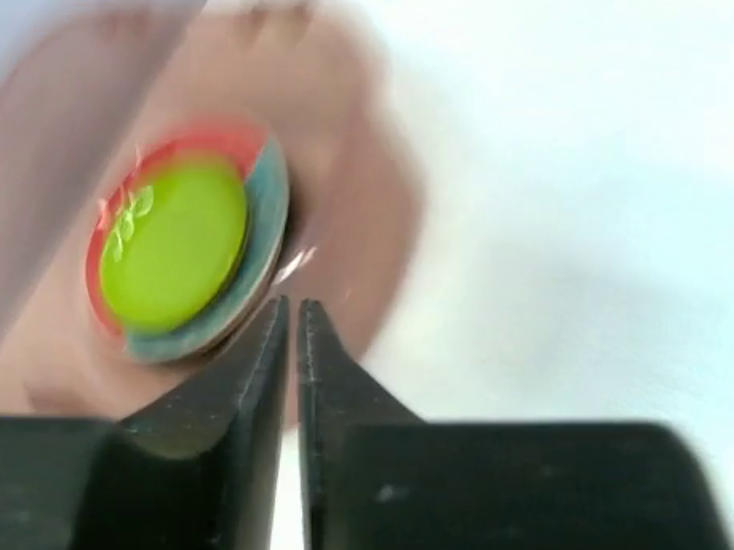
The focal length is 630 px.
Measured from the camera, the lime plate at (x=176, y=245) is 49.2 centimetres away.
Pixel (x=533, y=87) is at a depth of 47.2 centimetres.
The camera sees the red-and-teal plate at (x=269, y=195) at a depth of 48.1 centimetres.
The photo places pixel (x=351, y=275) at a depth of 48.1 centimetres.
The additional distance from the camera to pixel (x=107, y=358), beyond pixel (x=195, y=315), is 9.1 centimetres.
